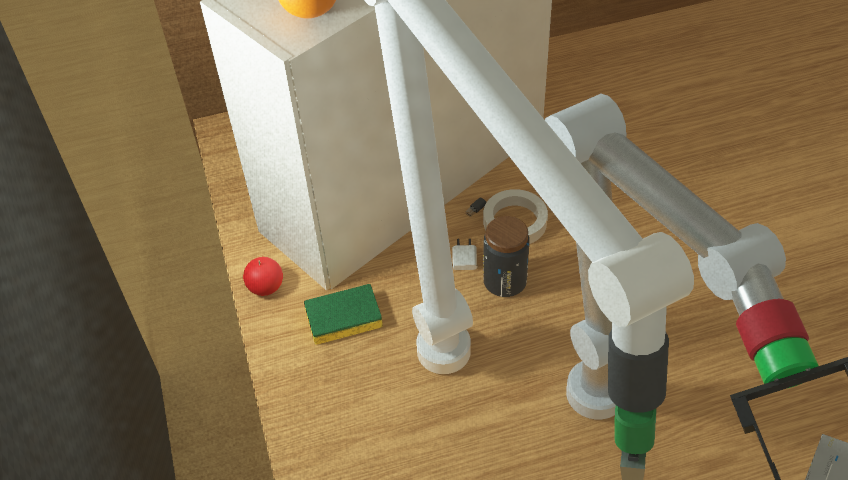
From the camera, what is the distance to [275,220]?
1594 millimetres

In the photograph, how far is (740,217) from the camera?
166.7 centimetres

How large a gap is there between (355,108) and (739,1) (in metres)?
1.04

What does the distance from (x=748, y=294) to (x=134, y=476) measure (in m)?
1.16

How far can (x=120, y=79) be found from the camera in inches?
125.29

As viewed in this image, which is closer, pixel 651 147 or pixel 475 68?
pixel 475 68

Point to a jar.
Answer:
[506, 256]

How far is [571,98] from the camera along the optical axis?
6.149 ft

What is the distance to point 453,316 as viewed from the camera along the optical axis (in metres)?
1.42

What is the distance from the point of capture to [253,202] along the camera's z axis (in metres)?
1.62

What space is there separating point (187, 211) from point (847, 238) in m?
1.80

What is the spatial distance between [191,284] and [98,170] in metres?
0.55

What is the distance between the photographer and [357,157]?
1455mm

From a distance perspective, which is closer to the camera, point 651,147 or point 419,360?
point 419,360

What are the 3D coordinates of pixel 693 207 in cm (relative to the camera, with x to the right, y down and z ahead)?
(30.6, -3.7, 112.4)

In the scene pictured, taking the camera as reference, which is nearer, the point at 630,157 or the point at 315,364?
the point at 630,157

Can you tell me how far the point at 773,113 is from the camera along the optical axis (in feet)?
5.99

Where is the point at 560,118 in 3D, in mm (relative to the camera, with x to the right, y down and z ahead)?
(156, -139, 1131)
